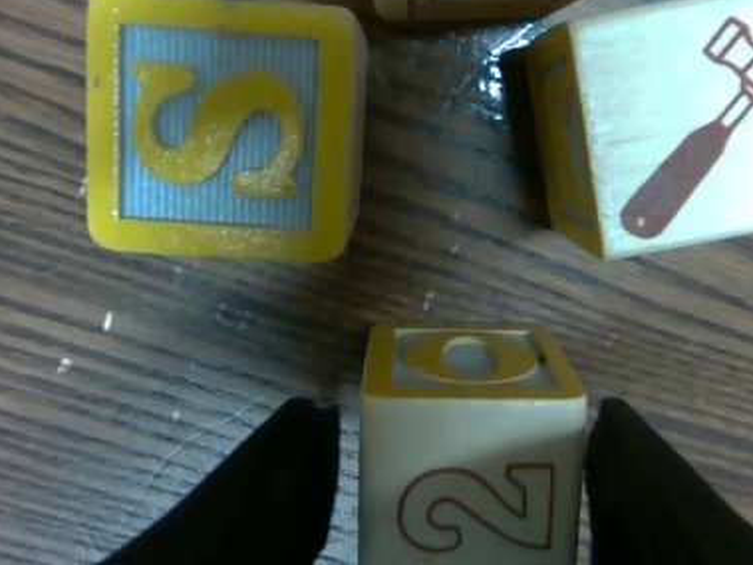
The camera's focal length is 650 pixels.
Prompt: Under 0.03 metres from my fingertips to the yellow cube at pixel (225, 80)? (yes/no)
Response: No.

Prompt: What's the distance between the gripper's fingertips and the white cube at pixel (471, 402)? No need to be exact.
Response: 2 centimetres.

